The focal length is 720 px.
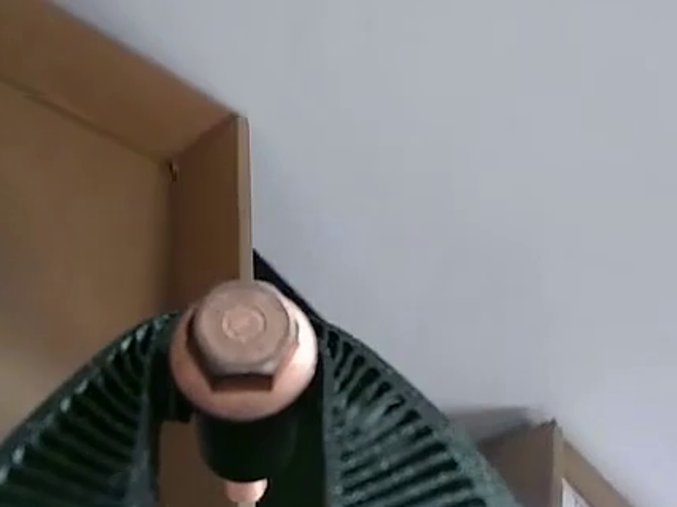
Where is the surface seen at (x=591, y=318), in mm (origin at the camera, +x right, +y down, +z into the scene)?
(106, 27, 318)

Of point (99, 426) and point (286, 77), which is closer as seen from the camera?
point (99, 426)

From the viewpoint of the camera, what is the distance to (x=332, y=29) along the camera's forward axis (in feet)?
0.89

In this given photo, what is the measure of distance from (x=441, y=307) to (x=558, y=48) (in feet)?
0.40

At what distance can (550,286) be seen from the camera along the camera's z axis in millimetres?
314

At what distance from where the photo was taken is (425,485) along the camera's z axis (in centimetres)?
9.2

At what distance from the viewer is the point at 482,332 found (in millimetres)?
332

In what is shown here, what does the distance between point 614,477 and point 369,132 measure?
201 millimetres

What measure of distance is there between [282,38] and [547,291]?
0.15m

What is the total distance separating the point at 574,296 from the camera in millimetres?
314

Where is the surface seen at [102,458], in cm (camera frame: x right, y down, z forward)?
(-3.0, 2.6, 9.0)

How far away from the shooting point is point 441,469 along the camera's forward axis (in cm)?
9.5

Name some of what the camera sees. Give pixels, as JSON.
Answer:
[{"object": "sleeved bolt", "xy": [242, 339]}]

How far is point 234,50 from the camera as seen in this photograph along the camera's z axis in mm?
284

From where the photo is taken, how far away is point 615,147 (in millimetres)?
274

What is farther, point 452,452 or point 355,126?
point 355,126

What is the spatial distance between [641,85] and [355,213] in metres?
0.12

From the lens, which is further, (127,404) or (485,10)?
(485,10)
